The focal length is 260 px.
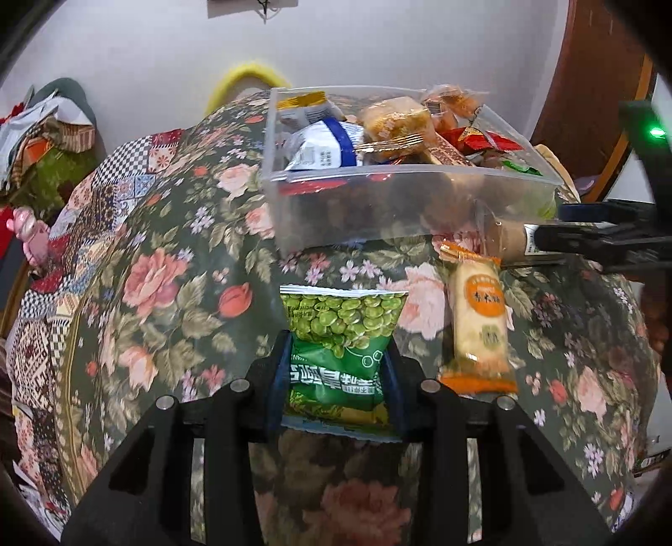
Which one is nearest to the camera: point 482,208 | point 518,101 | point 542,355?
point 542,355

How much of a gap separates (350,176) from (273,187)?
0.04m

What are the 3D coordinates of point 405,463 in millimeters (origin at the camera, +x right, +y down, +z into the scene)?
(37, 103, 107)

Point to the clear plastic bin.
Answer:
(403,198)

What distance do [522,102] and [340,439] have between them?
2366 millimetres

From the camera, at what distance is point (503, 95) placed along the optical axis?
1259mm

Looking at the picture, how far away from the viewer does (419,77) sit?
1135 millimetres

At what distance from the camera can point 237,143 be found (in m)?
0.27

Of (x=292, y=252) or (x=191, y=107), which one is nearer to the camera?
(x=292, y=252)

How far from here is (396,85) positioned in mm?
1163

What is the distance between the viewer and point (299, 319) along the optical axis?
0.11 metres

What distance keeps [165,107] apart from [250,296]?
1376 millimetres

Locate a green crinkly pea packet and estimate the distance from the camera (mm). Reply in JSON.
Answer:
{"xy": [342, 336], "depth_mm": 102}

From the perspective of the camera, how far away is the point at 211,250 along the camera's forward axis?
19.2cm

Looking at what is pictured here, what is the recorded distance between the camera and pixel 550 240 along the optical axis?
0.14m

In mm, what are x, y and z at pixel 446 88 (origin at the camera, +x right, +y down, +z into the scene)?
(109, -182, 192)

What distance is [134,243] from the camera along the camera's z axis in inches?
7.51

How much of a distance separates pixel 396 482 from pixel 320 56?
57.21 inches

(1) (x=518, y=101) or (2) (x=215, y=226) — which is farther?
(1) (x=518, y=101)
